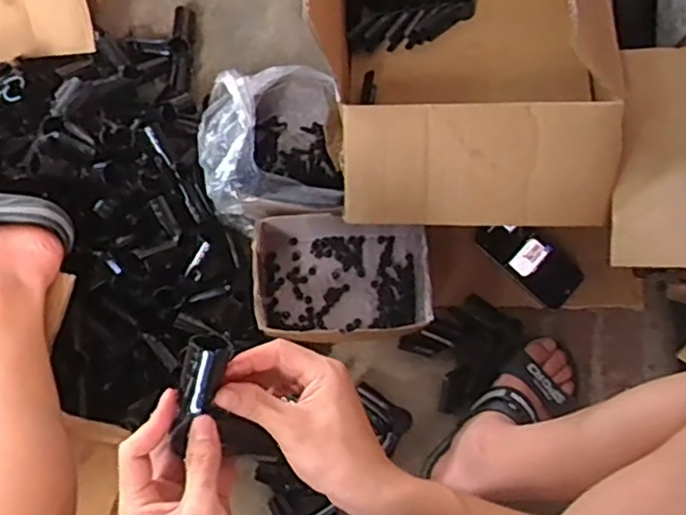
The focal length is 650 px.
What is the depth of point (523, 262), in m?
0.856
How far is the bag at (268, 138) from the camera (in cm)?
83.6
